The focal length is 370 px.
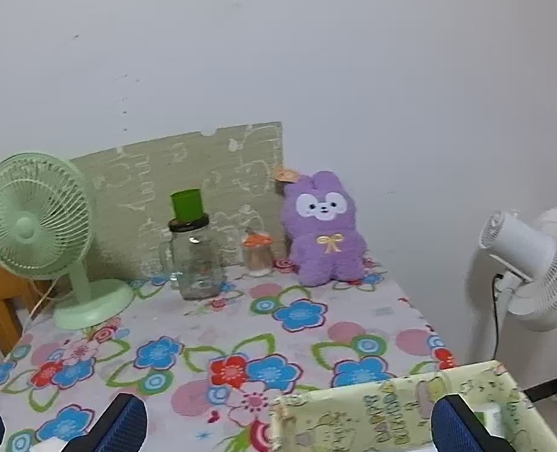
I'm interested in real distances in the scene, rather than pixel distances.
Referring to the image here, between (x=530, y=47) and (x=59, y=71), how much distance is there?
1.072 meters

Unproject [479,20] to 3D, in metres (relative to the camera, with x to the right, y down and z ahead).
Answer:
(0.449, -0.505, 0.675)

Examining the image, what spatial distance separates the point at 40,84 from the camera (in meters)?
0.629

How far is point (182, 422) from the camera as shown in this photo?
358mm

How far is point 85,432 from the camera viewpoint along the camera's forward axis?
34.4cm

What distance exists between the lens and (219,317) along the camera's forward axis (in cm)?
57.2

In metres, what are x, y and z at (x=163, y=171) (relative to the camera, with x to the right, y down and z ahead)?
(-0.229, -0.116, 0.718)

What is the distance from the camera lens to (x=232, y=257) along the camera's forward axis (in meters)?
0.782

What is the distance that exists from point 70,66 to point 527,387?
165.4cm

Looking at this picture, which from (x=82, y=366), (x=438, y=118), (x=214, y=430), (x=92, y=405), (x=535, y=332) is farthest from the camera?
(x=535, y=332)

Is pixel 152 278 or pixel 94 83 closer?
pixel 94 83

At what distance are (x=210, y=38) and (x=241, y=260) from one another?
0.467 m

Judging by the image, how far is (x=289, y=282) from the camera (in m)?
0.670

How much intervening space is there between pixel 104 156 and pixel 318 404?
2.130 ft

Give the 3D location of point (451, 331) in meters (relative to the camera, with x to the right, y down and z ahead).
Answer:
(0.472, 0.271, 0.898)

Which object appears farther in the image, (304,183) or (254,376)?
(304,183)

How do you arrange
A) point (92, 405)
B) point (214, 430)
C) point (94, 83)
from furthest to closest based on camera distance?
point (94, 83), point (92, 405), point (214, 430)

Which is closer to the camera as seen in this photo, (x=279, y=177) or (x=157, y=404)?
(x=157, y=404)

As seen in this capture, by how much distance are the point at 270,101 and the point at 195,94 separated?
0.146 metres

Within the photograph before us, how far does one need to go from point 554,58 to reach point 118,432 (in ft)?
3.655

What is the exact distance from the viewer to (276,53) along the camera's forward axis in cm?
67.6

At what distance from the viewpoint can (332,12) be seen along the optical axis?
0.659 metres

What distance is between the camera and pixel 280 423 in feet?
0.771
